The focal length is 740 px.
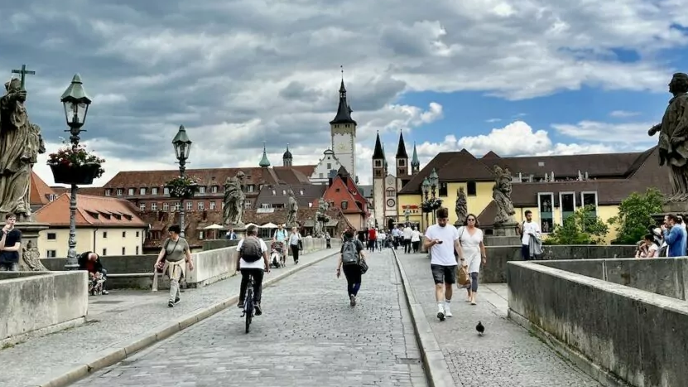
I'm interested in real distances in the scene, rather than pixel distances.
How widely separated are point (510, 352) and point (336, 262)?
2747cm

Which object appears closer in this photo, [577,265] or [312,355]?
[312,355]

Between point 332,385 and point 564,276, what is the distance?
3.26 metres

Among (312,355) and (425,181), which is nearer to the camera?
(312,355)

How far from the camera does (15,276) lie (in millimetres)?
11074

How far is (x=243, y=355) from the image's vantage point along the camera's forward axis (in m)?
9.55

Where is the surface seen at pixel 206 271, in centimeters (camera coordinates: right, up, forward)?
(-386, -219, 2081)

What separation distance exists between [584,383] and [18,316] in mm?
7308

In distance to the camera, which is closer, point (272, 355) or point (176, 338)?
point (272, 355)

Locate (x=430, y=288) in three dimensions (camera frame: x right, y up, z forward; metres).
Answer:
(2.20, -2.44, 19.22)

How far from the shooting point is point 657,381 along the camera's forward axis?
5.84 metres

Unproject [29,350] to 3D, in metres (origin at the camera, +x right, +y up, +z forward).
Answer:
(-4.05, -2.03, 9.48)

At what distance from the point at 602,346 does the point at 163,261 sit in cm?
1136

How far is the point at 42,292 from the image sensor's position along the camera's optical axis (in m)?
10.9

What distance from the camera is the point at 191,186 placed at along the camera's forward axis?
28272 mm

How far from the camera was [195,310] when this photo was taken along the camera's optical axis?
14243mm

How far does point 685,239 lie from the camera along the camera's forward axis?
14.0m

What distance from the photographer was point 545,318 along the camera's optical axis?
9.99 metres

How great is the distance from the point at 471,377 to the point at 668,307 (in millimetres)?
2581

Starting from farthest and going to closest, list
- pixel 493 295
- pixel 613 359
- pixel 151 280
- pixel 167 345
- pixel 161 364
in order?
pixel 151 280, pixel 493 295, pixel 167 345, pixel 161 364, pixel 613 359

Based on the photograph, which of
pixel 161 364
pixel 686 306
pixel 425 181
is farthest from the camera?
pixel 425 181

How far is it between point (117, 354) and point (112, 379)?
52.0 inches

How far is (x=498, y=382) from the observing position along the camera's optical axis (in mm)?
7498
